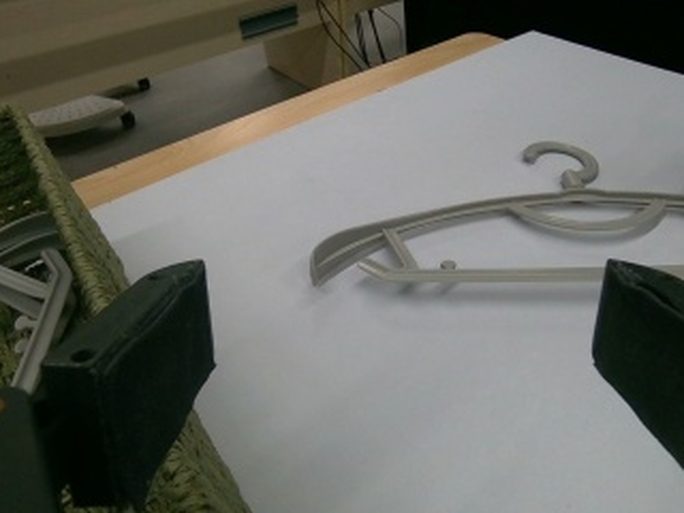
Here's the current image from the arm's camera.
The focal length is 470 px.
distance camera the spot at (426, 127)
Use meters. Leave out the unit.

0.470

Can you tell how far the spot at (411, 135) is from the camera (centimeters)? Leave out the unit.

46.0

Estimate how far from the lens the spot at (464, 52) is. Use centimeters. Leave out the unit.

64.8

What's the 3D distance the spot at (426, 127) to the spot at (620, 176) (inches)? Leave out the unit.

7.3

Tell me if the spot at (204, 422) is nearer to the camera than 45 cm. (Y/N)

Y.

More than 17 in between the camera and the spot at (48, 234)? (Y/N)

N.

